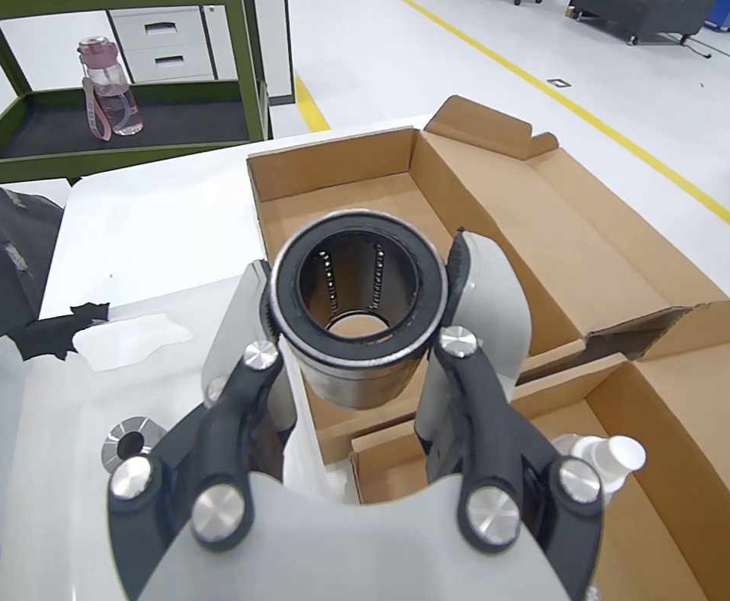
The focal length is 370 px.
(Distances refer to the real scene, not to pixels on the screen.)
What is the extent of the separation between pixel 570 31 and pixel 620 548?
370.4cm

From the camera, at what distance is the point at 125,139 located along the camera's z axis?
867 millimetres

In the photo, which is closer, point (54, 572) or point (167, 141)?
point (54, 572)

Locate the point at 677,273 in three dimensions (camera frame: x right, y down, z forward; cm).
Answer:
(36.2, -2.9, 40.0)

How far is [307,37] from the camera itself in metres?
2.348

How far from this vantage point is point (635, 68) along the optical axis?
2254 mm

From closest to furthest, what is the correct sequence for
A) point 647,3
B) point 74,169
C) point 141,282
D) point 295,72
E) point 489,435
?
point 489,435 → point 141,282 → point 74,169 → point 295,72 → point 647,3

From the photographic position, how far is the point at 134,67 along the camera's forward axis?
154.1cm

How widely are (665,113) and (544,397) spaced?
2.536 m

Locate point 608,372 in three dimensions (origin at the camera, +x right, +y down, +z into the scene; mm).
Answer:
(184, 56, 275)

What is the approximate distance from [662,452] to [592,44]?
3407 mm

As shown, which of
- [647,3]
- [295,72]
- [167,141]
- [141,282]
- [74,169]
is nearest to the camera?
[141,282]

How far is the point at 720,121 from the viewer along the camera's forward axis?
6.166ft

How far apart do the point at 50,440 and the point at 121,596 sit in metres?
0.136

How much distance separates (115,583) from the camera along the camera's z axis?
25.2cm

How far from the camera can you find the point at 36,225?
45.8 centimetres

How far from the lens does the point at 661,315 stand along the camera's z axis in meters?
0.249

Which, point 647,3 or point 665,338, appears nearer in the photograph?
point 665,338

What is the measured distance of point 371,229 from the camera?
0.113 m

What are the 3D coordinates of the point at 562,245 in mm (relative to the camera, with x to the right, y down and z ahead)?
(203, -56, 366)

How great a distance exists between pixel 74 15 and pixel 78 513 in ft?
12.912

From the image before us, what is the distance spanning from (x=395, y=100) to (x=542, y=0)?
9.394 feet

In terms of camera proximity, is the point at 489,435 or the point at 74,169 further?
the point at 74,169
